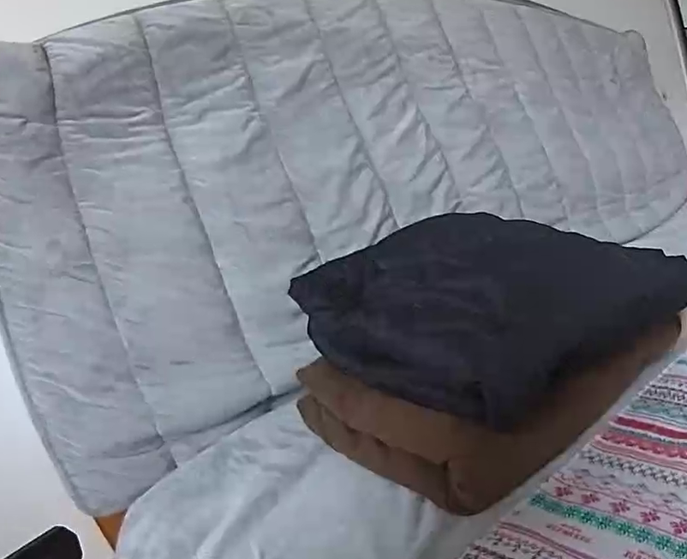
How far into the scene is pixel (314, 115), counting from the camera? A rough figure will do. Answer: 29 inches
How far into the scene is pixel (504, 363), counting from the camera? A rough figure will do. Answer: 15 inches
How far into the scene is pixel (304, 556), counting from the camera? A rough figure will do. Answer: 16 inches
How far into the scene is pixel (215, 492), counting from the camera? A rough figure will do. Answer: 20 inches
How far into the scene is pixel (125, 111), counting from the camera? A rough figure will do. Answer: 23 inches
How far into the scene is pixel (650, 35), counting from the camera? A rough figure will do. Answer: 64 inches
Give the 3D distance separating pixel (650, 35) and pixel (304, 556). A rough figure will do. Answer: 82 inches
